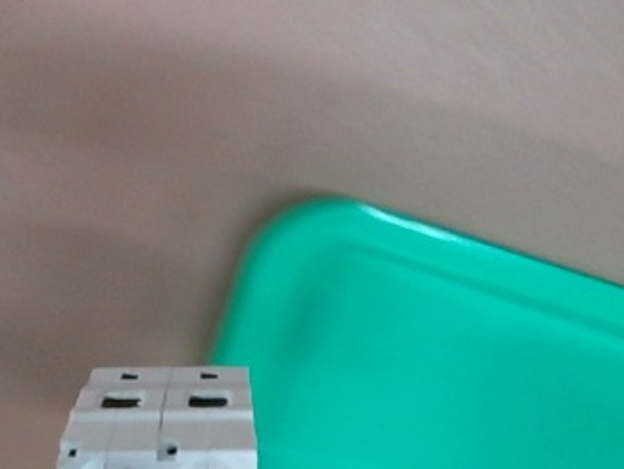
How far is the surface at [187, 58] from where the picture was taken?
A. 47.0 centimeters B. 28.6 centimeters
B.

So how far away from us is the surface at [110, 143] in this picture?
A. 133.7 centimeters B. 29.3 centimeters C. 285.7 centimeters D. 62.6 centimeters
B.

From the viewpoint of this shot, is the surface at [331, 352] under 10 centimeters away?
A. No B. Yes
A.

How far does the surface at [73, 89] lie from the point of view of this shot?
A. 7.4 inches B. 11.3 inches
B.

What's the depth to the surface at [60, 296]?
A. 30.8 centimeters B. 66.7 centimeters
A.

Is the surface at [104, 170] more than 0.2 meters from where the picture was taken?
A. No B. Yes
B.

